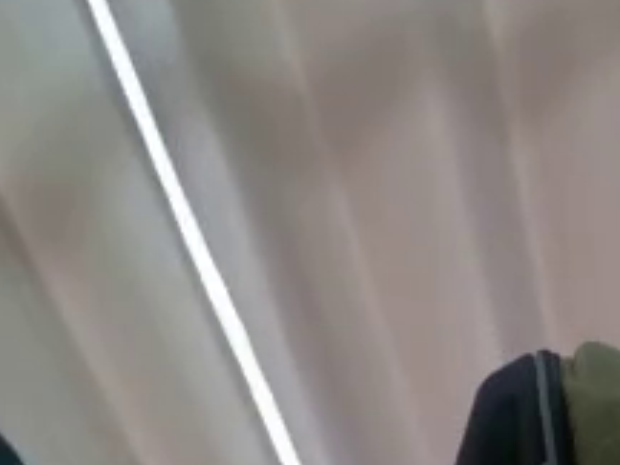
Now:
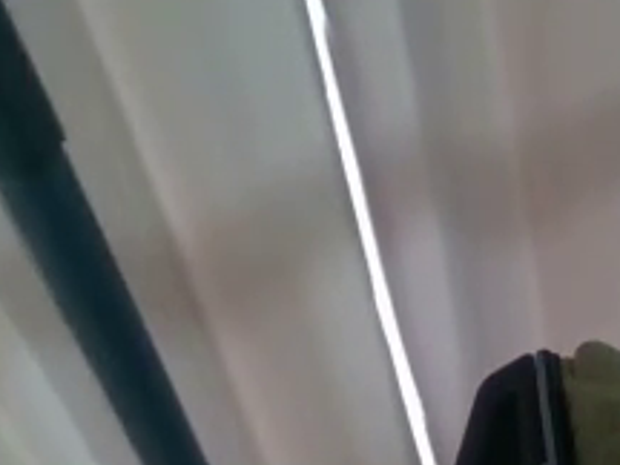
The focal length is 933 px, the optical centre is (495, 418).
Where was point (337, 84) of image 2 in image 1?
[100, 3]
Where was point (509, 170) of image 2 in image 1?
[293, 95]
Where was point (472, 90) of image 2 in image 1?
[241, 15]
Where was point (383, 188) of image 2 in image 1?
[162, 105]
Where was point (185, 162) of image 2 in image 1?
out of view
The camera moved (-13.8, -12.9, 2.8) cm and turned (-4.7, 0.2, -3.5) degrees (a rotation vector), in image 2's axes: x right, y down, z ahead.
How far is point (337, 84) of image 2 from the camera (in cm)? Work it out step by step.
In image 1: (100, 3)
Lens distortion: small
Without the rotation = (100, 3) rotated by (4.7, -0.2, 3.5) degrees = (109, -118)
Shift in x = 109 - 337 = -228 px
Pixels from centre = 109 - 495 = -386 px
Depth = (focal length * move right - pixels from centre * move ahead) / shift = (933 * (-13.8) - (-386) * 2.8) / (-228) = (-12875.4 - (-1080.8)) / (-228) = -11794.6 / (-228) = 51.7 cm
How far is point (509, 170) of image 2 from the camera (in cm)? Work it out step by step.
In image 1: (293, 95)
Lens distortion: small
Without the rotation = (293, 95) rotated by (4.7, -0.2, 3.5) degrees = (306, -6)
Shift in x = 306 - 509 = -203 px
Pixels from centre = 306 - 495 = -189 px
Depth = (focal length * move right - pixels from centre * move ahead) / shift = (933 * (-13.8) - (-189) * 2.8) / (-203) = (-12875.4 - (-529.2)) / (-203) = -12346.2 / (-203) = 60.8 cm
